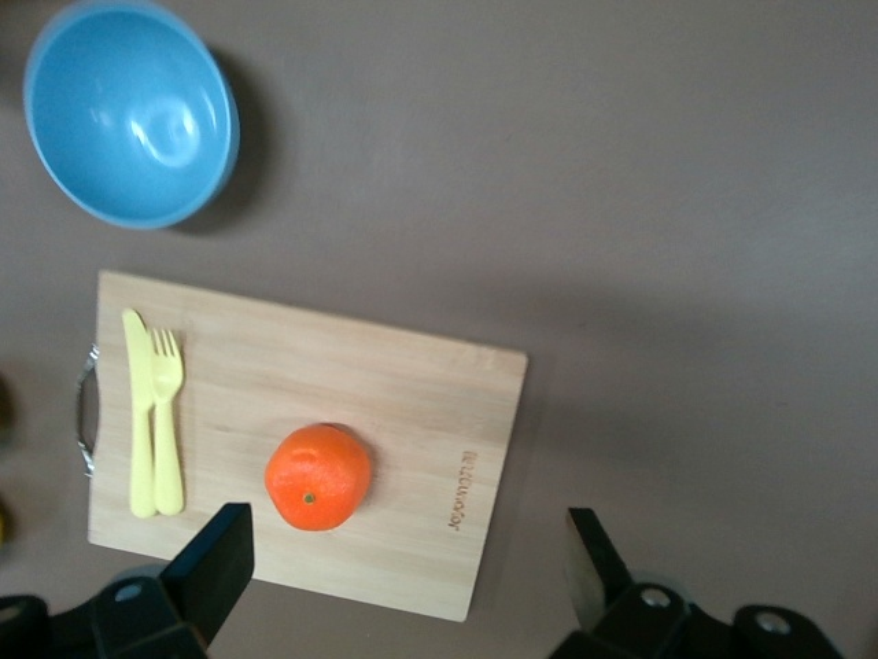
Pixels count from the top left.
**Question:** Quick one: is the orange @ <318, 475> under 10 centimeters wide?
**Answer:** Yes.

**Question:** From where this photo was taken, how far away is the orange @ <318, 475>?
**Answer:** Around 36.6 centimeters.

